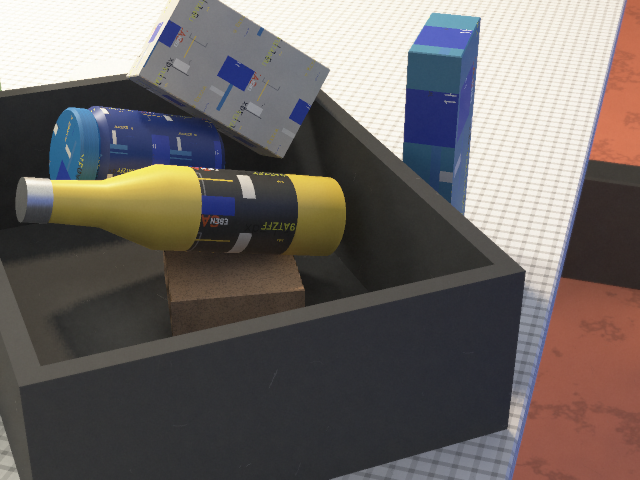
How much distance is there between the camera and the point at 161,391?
619 mm

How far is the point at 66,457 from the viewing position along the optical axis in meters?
0.61

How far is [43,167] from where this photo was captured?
3.121ft

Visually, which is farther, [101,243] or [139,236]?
[101,243]

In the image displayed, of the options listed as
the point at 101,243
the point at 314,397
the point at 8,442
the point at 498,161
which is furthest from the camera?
the point at 498,161

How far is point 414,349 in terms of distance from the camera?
0.68 metres

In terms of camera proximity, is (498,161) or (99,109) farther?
(498,161)

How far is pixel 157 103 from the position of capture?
3.169ft

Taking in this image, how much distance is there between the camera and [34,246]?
938 millimetres

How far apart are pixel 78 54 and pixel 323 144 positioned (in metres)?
0.52

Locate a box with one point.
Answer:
(229,73)

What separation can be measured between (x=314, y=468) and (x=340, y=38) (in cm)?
79.5

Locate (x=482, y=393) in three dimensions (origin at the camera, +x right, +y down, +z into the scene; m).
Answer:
(0.102, 0.096, 0.721)

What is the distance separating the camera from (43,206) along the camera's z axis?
2.461 feet

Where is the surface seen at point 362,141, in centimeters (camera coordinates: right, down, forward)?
(3.1, -7.2, 84.4)

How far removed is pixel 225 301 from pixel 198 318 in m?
0.02

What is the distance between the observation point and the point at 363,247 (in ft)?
2.88

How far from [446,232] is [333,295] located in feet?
0.53
